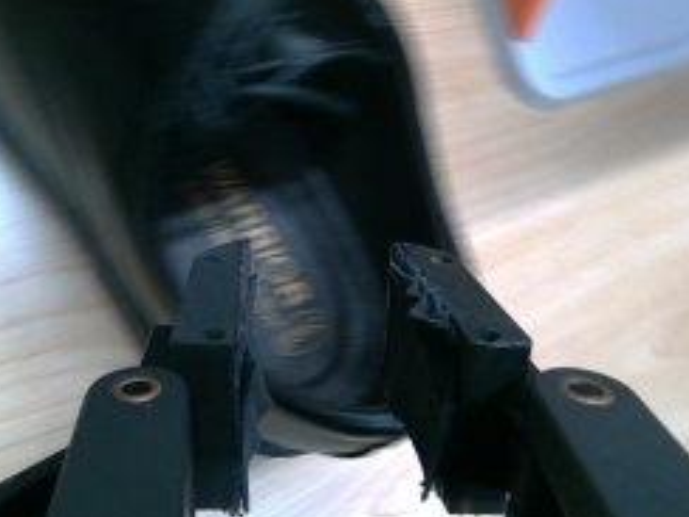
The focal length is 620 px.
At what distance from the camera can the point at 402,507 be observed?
248 millimetres

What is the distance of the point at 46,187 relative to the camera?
197 mm

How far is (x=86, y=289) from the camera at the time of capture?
199 millimetres

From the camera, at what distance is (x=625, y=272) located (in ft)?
1.066

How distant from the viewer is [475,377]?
8.1 cm

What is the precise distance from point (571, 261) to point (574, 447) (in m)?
0.256

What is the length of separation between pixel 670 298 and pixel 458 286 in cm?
28.5

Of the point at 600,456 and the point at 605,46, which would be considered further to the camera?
the point at 605,46

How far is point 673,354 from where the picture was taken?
1.100ft

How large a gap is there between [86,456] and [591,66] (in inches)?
12.31

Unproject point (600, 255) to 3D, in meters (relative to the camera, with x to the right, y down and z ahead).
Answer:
(0.122, -0.001, 0.317)

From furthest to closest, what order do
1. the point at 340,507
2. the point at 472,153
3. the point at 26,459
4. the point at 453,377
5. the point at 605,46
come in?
the point at 605,46 → the point at 472,153 → the point at 340,507 → the point at 26,459 → the point at 453,377

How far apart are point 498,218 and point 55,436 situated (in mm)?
206

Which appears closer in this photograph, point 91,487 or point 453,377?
point 91,487

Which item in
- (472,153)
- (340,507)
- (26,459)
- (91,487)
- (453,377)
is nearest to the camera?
(91,487)

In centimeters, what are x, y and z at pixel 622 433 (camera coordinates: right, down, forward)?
(2.9, 1.9, 6.9)

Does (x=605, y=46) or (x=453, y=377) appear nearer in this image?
(x=453, y=377)

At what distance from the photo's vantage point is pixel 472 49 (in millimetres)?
292

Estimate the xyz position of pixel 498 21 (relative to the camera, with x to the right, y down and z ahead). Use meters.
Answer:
(0.067, -0.106, 0.292)

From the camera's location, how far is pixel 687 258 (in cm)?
34.8

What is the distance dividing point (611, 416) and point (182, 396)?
0.049 metres

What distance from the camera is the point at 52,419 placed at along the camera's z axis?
7.46 inches

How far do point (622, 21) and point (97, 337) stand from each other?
29.5 cm
